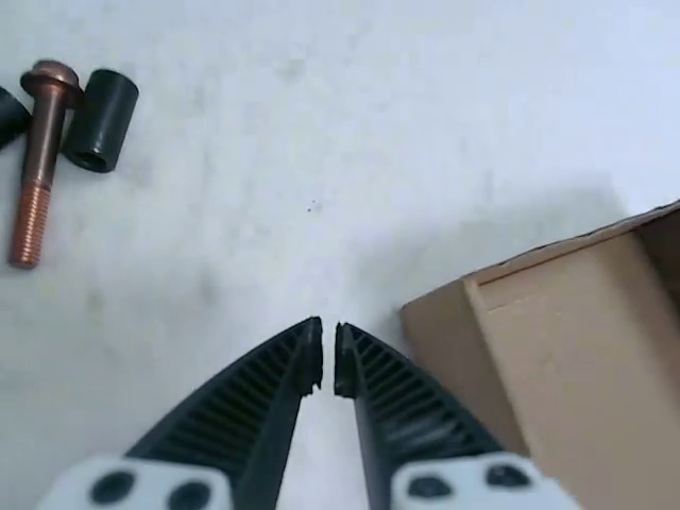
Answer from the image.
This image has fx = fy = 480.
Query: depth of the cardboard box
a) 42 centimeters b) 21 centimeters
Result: b)
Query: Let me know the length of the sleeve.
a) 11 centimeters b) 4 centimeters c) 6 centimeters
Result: b)
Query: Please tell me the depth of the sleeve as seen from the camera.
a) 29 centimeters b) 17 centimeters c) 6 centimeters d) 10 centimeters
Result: b)
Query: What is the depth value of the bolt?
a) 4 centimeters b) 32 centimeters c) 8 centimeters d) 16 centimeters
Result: d)
